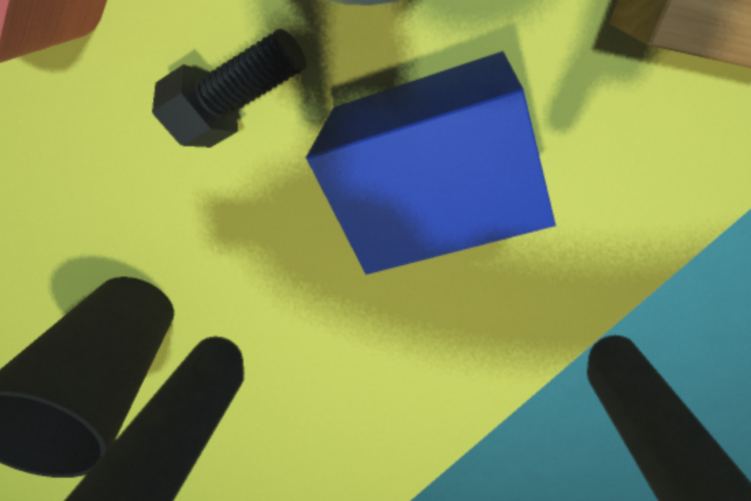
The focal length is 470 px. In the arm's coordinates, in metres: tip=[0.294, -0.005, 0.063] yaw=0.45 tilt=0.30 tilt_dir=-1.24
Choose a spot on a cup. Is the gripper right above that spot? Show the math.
Cup: pixel (75, 381)
Spot straight below the gripper: (423, 212)
Offset right in the picture ≈ -0.162 m
Offset up in the picture ≈ -0.085 m
Picture right, in the arm's axes = (cos(yaw), sin(yaw)) = (cos(0.45), sin(0.45)) = (0.900, 0.435)
Picture up, in the arm's axes = (-sin(yaw), cos(yaw)) = (-0.435, 0.900)
Move = offset right × picture right + offset up × picture up = -0.162 × (0.900, 0.435) + (-0.085) × (-0.435, 0.900) = (-0.109, -0.147) m
New position = tip + move = (0.294, -0.005) + (-0.109, -0.147) = (0.185, -0.152) m
Length of the move = √((-0.109)² + (-0.147)²) = 0.183 m
Lined up (within 0.02 m)? 0.183 ≥ 0.02, so no
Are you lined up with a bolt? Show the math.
Bolt: pixel (223, 91)
Spot straight below the gripper: (423, 212)
Offset right in the picture ≈ -0.086 m
Offset up in the picture ≈ 0.040 m
Picture right, in the arm's axes = (cos(yaw), sin(yaw)) = (cos(0.45), sin(0.45)) = (0.900, 0.435)
Picture up, in the arm's axes = (-sin(yaw), cos(yaw)) = (-0.435, 0.900)
Move = offset right × picture right + offset up × picture up = -0.086 × (0.900, 0.435) + 0.040 × (-0.435, 0.900) = (-0.095, -0.001) m
New position = tip + move = (0.294, -0.005) + (-0.095, -0.001) = (0.199, -0.006) m
Length of the move = √((-0.095)² + (-0.001)²) = 0.095 m
Lined up (within 0.02 m)? 0.095 ≥ 0.02, so no
